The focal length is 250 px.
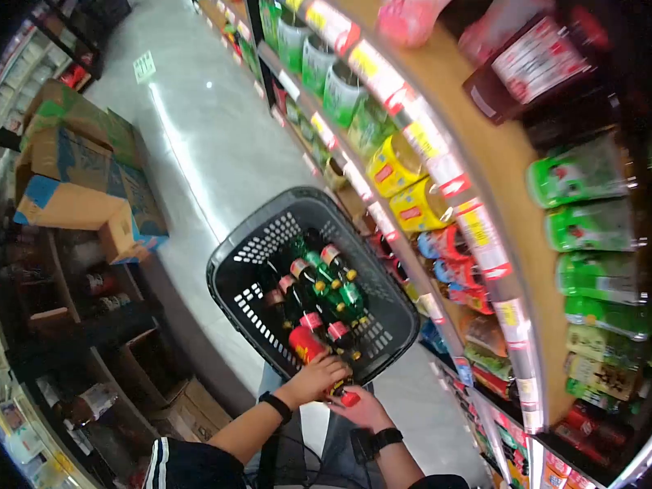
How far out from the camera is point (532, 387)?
26.5 centimetres

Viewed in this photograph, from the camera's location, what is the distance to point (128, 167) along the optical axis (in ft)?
2.604

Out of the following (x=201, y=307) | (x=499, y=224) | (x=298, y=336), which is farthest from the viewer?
(x=201, y=307)

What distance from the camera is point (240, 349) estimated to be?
3.204 feet

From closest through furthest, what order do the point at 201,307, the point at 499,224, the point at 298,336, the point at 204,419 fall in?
1. the point at 499,224
2. the point at 298,336
3. the point at 204,419
4. the point at 201,307

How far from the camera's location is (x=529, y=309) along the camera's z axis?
0.795 feet

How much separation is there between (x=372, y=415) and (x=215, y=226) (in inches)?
37.40

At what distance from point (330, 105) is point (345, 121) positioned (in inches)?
1.90

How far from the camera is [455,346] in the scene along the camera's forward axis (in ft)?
1.891

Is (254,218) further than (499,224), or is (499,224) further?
(254,218)

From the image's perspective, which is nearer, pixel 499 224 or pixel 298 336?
pixel 499 224

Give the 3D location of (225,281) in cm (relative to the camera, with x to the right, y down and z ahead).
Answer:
(-26.0, 9.4, 60.9)

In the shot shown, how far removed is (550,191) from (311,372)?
0.502 metres

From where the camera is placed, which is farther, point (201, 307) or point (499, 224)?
point (201, 307)

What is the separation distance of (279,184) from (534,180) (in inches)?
36.49

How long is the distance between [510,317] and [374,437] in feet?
1.036

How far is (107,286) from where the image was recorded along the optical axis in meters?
0.792

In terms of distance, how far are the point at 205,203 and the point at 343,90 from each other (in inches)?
37.91

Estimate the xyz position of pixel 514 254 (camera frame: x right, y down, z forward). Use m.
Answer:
(0.227, 0.010, 0.241)

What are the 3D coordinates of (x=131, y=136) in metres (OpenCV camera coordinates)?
(-0.951, -0.529, 0.865)

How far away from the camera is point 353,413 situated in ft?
1.382

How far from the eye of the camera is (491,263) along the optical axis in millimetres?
256

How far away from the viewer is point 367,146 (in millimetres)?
472
